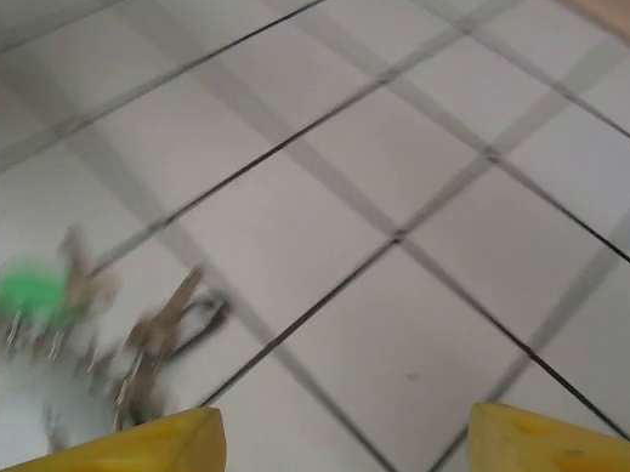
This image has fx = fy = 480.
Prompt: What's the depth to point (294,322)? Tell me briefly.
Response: Depth: 0.259 meters.

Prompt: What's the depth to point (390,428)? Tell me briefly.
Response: Depth: 0.233 meters.

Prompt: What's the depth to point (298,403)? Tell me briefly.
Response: Depth: 0.237 meters.

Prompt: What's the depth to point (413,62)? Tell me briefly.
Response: Depth: 0.376 meters.

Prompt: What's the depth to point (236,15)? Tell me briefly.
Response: Depth: 0.391 meters.

